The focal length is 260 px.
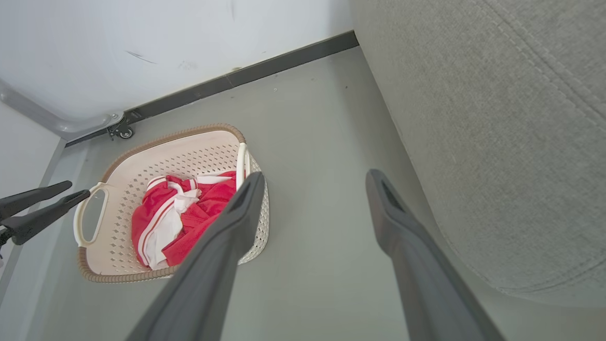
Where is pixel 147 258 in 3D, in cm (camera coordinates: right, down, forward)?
(-27.6, 15.7, 44.8)

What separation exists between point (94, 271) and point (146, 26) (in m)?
0.485

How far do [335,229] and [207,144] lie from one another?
276 mm

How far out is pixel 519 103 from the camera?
0.147 meters

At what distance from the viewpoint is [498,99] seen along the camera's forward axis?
0.158 meters

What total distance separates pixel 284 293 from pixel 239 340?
10.2 centimetres

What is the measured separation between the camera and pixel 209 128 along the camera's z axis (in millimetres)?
427

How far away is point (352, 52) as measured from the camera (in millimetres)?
640

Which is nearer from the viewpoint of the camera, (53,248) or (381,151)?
(381,151)

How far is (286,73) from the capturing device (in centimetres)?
67.0

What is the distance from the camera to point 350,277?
0.412 m

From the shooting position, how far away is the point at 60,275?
56.8 cm

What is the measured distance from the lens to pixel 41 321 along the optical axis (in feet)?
1.718

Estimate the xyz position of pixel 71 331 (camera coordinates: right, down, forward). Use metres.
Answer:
(-0.475, 0.331, 0.496)

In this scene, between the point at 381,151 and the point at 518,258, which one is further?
the point at 381,151

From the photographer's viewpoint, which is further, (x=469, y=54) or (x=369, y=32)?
(x=369, y=32)

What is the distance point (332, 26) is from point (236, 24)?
0.718ft
